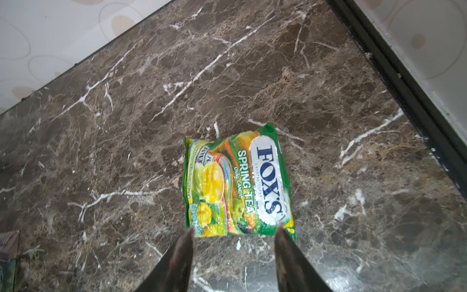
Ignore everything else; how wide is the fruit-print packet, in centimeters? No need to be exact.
15cm
